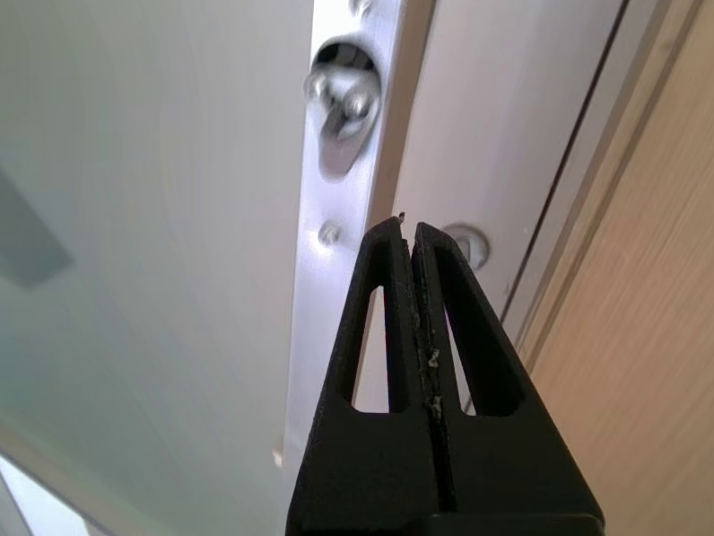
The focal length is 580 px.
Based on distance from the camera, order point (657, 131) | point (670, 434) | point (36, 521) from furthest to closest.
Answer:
point (36, 521)
point (670, 434)
point (657, 131)

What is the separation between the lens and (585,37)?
0.412 metres

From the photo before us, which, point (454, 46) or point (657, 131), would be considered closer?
point (657, 131)

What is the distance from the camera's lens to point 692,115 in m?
0.266

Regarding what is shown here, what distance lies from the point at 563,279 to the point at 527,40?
0.628 feet

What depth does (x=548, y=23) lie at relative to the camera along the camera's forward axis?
411 mm

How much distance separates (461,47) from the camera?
1.445ft

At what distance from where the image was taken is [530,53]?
0.428 meters

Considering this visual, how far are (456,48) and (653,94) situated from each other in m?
0.204

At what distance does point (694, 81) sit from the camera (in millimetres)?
258

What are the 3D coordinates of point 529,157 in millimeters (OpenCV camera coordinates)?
(144, -92, 478)

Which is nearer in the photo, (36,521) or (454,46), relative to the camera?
(454,46)

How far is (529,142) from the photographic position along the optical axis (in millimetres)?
469

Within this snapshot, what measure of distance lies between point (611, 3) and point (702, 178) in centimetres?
17.9

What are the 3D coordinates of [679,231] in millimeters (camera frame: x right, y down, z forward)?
(169, -19, 301)

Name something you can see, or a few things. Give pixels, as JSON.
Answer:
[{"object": "open door", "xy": [52, 156]}, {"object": "silver latch", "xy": [341, 102]}]

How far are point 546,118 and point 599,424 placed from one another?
23.2 cm

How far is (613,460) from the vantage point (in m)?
0.417
